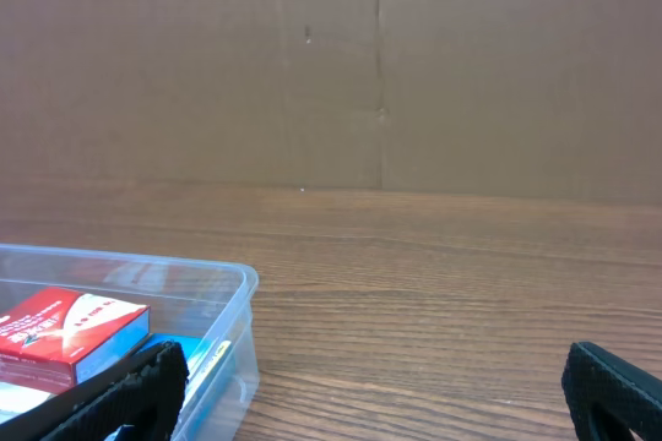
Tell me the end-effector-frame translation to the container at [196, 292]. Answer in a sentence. It's 5.0 in to the left, 3.9 in down and 6.6 in forward in the gripper's frame.
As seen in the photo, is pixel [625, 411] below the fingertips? Yep.
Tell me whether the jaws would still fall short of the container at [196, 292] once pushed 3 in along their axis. yep
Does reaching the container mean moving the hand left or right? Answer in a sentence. Pretty sure it's left.
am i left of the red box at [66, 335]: nope
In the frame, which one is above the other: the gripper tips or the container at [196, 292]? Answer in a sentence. In the frame, the container at [196, 292] is above the gripper tips.
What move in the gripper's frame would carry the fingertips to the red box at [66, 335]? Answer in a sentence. Measured from the fingertips in the gripper frame, the red box at [66, 335] lies 7.8 in to the left, 4.1 in down and 5.1 in forward.
